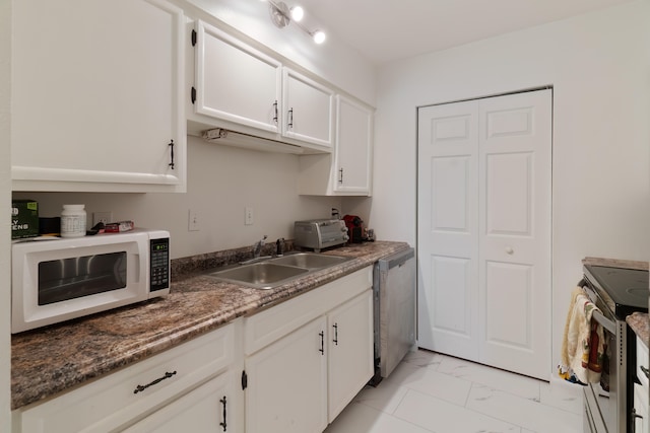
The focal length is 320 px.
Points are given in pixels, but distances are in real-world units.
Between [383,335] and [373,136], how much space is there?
171cm

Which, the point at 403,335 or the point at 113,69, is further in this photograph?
the point at 403,335

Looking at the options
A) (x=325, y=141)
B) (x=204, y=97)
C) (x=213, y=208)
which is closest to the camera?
(x=204, y=97)

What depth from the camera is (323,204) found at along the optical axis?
2.88m

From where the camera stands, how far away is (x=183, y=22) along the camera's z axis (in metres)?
1.32

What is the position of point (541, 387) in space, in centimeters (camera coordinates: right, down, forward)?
(152, 120, 226)

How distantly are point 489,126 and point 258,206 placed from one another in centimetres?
184

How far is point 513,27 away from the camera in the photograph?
2.31 m

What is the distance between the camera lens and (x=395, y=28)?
233cm

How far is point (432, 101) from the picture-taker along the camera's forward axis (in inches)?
106

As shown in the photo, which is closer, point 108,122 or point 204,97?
point 108,122

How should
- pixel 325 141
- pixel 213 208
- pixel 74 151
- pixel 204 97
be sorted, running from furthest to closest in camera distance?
1. pixel 325 141
2. pixel 213 208
3. pixel 204 97
4. pixel 74 151

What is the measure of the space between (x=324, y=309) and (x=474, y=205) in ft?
5.17

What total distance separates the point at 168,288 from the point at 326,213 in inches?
71.7

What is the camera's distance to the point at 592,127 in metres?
2.10

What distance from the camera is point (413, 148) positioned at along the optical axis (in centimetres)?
278

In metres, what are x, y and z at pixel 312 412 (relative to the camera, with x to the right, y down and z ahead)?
(-0.06, 0.96, 1.59)

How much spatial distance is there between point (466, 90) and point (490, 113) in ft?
0.85

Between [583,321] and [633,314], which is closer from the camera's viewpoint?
[633,314]

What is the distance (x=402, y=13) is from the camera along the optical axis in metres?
2.14

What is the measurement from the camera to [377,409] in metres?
2.04

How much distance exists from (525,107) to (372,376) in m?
2.20

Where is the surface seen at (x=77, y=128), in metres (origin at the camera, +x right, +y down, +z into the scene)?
(-0.79, -0.28, 1.03)
